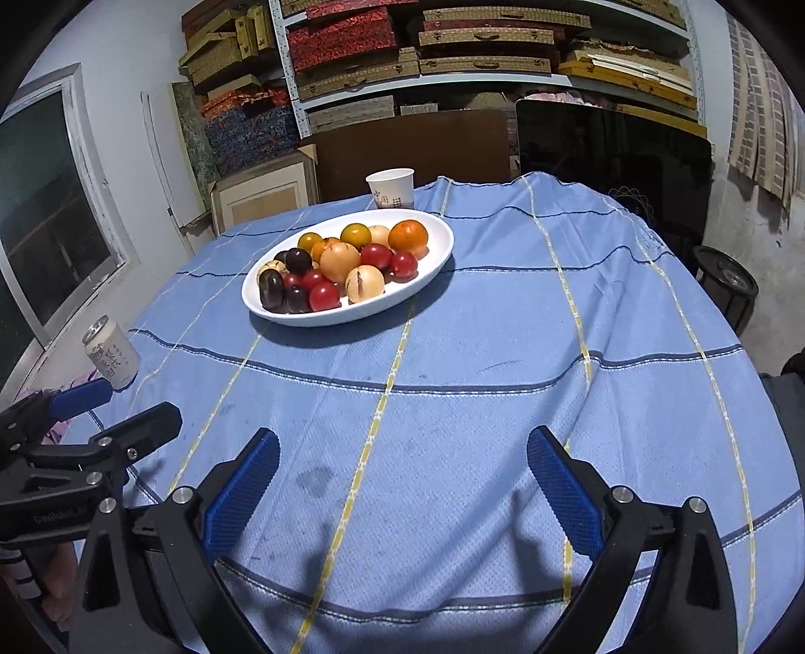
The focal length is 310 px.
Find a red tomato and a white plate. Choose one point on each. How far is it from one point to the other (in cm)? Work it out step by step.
Red tomato: at (325, 296), depth: about 29.1 cm
White plate: at (440, 235), depth: about 35.7 cm
Gap in the image plane: about 14.7 cm
Depth gap = 35.7 - 29.1 = 6.6 cm
Straight-line distance = sqrt(gap in the image plane^2 + depth gap^2) = sqrt(14.7^2 + 6.6^2) = 16.1 cm
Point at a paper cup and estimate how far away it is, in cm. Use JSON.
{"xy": [392, 187], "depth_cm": 41.1}
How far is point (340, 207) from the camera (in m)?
0.58
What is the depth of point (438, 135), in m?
1.05
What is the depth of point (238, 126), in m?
1.14
